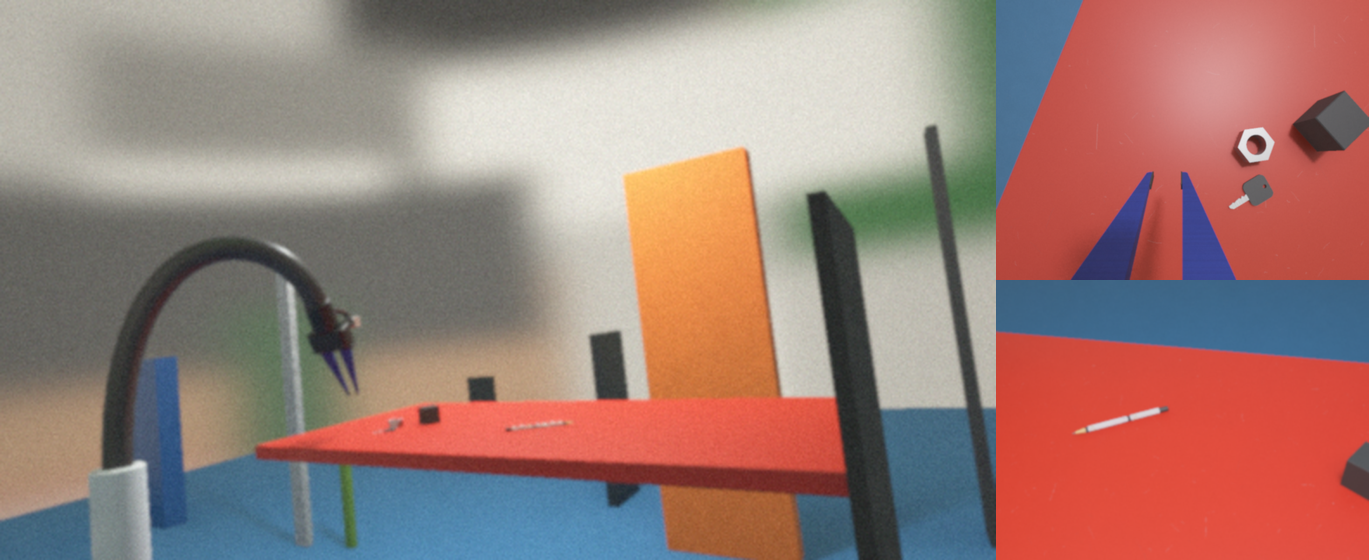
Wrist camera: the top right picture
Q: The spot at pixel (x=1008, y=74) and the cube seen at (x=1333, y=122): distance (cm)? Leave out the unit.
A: 118.3
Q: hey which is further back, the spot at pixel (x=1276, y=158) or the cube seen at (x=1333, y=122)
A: spot at pixel (x=1276, y=158)
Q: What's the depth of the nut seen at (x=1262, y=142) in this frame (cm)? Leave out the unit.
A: 22.8
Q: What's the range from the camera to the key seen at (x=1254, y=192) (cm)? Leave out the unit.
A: 23.1
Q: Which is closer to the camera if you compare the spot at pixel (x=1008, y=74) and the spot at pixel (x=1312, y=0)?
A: spot at pixel (x=1312, y=0)
